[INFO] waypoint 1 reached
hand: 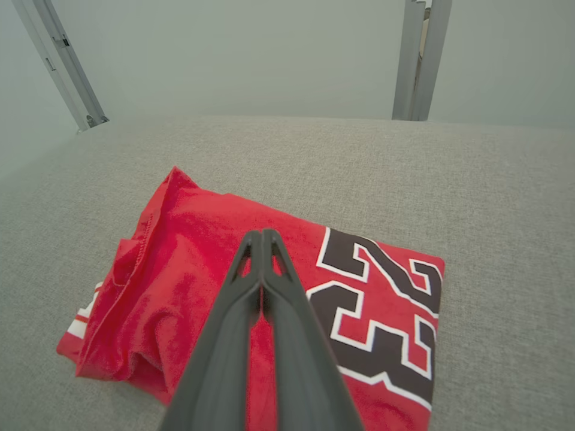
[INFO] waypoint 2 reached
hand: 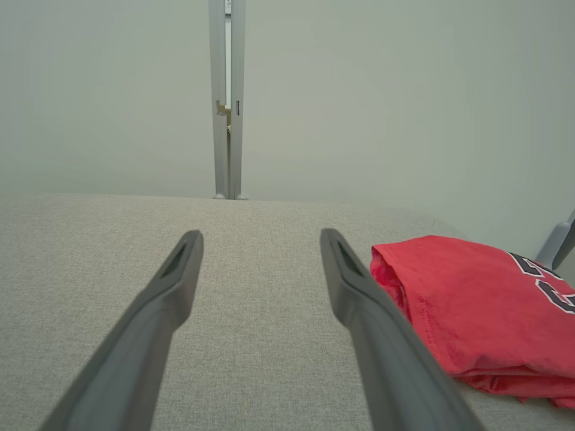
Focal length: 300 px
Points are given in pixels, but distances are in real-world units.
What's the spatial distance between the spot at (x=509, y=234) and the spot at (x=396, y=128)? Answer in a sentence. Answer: That's roughly 52.7 cm.
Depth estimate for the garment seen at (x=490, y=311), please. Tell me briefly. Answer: 27.8 cm.
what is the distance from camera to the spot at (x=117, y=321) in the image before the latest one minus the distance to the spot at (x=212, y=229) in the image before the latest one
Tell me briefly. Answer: Approximately -3.8 cm.
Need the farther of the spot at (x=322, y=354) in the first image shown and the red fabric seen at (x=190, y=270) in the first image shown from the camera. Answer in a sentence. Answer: The red fabric seen at (x=190, y=270) in the first image shown is deeper.
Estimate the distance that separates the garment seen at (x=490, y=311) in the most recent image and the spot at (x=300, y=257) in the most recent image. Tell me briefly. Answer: Somewhere around 20.6 cm.
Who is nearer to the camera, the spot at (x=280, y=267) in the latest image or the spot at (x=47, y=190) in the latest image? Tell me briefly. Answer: The spot at (x=280, y=267) in the latest image.
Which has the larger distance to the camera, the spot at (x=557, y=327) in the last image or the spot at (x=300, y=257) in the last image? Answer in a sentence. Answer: My answer is the spot at (x=300, y=257) in the last image.
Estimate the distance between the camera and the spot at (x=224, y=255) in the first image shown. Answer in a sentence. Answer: It's about 18.7 cm away.
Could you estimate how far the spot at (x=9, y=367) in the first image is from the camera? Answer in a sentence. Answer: The spot at (x=9, y=367) in the first image sits about 19.8 cm away.
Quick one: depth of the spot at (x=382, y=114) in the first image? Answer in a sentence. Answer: That's 70.9 cm.
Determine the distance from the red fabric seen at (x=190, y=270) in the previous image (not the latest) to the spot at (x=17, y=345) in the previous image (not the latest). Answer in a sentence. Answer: My estimate is 17.7 cm.
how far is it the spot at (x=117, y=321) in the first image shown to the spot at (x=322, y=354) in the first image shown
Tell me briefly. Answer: Roughly 14.6 cm in a straight line.
